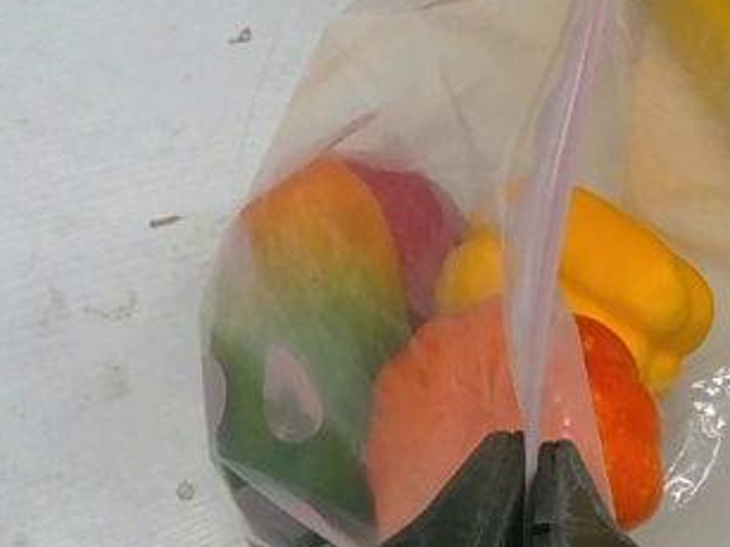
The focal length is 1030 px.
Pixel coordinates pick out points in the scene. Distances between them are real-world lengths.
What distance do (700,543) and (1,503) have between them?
0.266m

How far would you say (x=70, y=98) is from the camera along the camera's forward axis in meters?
0.457

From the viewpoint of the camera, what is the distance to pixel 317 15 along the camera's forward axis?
0.479 metres

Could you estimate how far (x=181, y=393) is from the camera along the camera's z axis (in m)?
0.414

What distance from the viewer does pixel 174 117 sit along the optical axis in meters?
0.457

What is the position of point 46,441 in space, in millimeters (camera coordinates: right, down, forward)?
(-115, 63, 405)

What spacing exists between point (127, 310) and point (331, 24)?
0.153m

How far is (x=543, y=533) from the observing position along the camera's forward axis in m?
0.106

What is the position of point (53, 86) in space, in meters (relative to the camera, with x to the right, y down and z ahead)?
(-0.124, -0.076, 0.459)

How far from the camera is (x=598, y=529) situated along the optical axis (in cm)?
10.1

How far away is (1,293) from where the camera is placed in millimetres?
425

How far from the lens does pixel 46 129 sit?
452 mm

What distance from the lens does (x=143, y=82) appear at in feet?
1.518

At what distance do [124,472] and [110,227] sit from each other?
0.325ft

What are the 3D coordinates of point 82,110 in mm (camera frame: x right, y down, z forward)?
(-112, -66, 456)
